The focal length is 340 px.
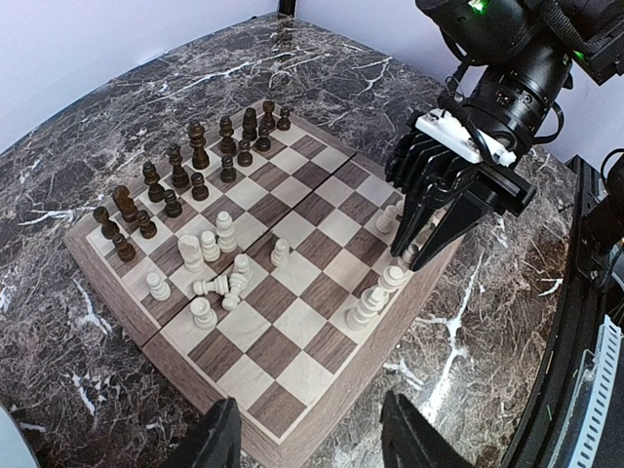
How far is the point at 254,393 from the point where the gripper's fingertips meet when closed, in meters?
0.14

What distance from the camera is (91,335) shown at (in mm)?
243

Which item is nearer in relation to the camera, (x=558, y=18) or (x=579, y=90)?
(x=558, y=18)

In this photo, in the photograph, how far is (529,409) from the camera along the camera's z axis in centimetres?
24.1

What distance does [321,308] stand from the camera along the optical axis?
0.26 meters

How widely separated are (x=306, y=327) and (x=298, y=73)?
15.78 inches

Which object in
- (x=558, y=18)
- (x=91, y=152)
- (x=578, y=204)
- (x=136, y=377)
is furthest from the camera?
(x=578, y=204)

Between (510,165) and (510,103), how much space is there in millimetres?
42

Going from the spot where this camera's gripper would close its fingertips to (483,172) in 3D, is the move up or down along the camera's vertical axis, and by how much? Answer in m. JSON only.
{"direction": "up", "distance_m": 0.094}

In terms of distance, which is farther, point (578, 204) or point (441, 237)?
point (578, 204)

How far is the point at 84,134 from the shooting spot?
37.4 centimetres

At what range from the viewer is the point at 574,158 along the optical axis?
49.3 centimetres

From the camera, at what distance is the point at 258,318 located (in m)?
0.25

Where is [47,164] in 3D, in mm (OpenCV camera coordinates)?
(-332, -92, 340)

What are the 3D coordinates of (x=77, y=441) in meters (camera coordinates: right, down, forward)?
(-0.183, 0.167, 0.192)

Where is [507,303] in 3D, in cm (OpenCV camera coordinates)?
(21.4, 7.2, 30.3)

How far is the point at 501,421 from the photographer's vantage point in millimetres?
235

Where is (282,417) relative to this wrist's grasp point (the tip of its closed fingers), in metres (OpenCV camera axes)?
(-0.017, 0.072, 0.117)

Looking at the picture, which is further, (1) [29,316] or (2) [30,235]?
(2) [30,235]

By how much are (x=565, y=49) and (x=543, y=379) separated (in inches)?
11.80

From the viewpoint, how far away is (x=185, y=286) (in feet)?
0.83

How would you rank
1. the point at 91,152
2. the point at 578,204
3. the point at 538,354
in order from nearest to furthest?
the point at 538,354 → the point at 91,152 → the point at 578,204

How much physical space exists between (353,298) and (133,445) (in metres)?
0.21

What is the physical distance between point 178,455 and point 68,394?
242 mm

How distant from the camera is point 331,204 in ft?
1.03

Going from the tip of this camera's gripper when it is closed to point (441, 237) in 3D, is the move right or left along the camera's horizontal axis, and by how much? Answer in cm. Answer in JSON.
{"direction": "right", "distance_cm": 9.3}

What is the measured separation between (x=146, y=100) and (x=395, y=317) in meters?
0.43
